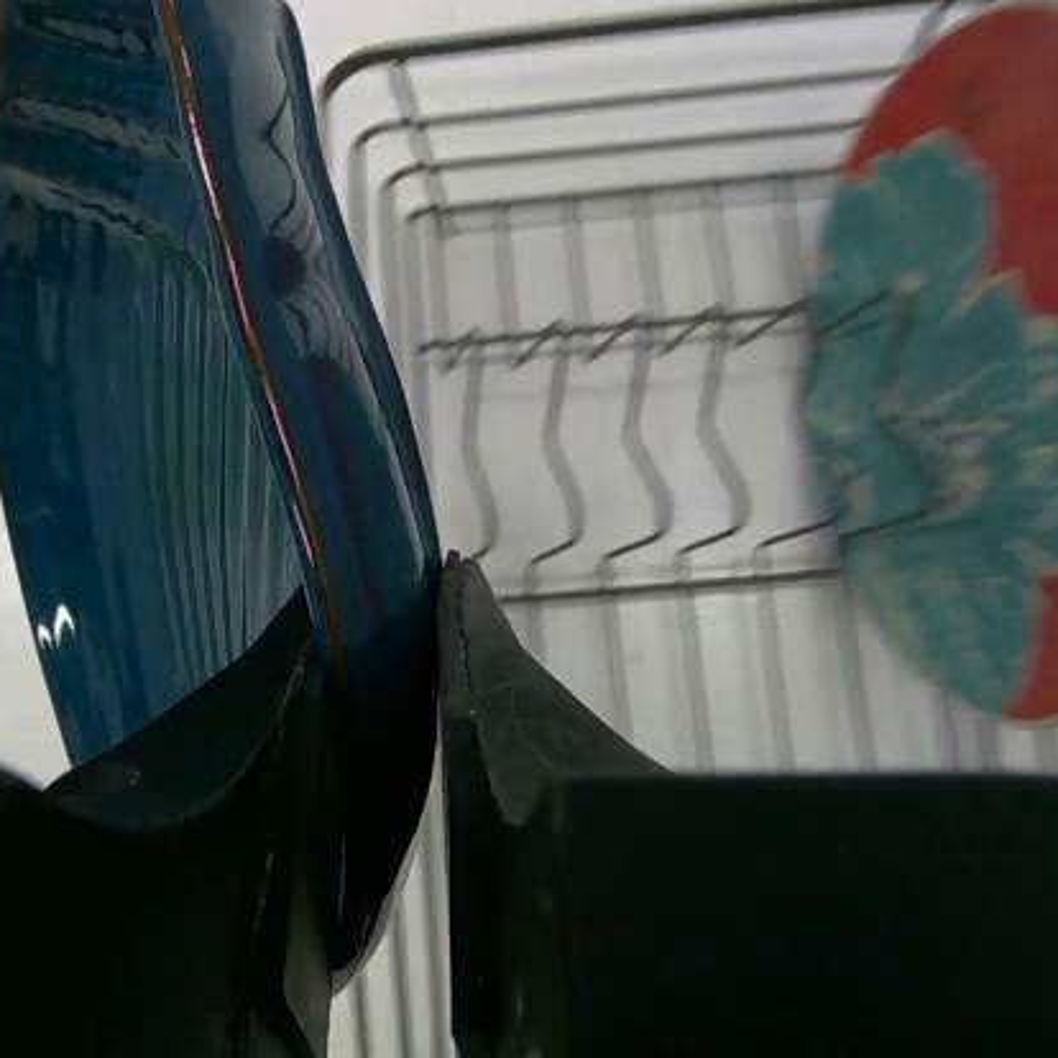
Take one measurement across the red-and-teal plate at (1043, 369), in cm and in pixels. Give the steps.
True size ~ 20.3 cm
Opposite edges: (1026, 1), (1026, 719)
Apparent size = 719 - 1 = 718 px
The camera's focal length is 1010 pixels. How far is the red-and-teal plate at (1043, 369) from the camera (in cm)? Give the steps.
Depth = focal length * true size / apparent size = 1010 * 20.3 / 718 = 28.6 cm
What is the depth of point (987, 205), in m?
0.317
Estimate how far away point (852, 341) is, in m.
0.390
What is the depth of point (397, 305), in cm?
45.4
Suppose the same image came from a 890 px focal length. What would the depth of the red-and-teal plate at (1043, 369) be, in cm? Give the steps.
Depth = focal length * true size / apparent size = 890 * 20.3 / 718 = 25.2 cm
